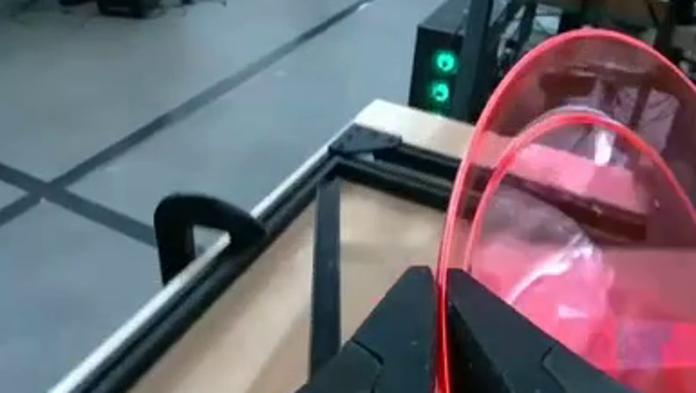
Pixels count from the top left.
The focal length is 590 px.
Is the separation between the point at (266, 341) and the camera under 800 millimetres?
Yes
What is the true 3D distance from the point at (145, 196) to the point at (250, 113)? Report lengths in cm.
63.8 centimetres
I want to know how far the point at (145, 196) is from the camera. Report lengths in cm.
196.4 centimetres
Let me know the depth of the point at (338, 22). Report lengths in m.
3.315 metres
